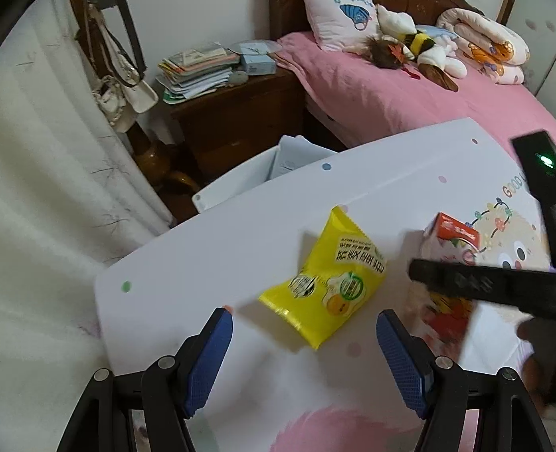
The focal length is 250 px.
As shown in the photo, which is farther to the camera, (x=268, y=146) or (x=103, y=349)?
(x=268, y=146)

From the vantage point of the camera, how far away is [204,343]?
0.09 metres

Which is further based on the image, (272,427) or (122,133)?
(122,133)

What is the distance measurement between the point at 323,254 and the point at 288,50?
37.47 inches

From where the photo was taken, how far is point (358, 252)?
0.21 metres

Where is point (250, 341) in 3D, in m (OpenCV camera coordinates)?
(-0.028, 0.109, 0.216)

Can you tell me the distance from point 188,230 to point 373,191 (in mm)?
226

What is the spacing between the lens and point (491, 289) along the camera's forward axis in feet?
0.33

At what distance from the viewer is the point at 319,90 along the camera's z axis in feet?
2.63

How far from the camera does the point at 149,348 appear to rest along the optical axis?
0.22 meters

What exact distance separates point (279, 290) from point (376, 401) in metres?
0.14

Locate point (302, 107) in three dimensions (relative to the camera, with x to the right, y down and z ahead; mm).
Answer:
(94, -510, 970)

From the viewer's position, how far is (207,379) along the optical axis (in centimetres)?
8.1

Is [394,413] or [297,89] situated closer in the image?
[394,413]

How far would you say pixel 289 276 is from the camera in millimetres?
242

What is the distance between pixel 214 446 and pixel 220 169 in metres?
1.06

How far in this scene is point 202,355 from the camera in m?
0.08

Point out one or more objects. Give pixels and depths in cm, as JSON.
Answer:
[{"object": "white bin", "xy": [233, 182], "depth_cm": 71.6}]
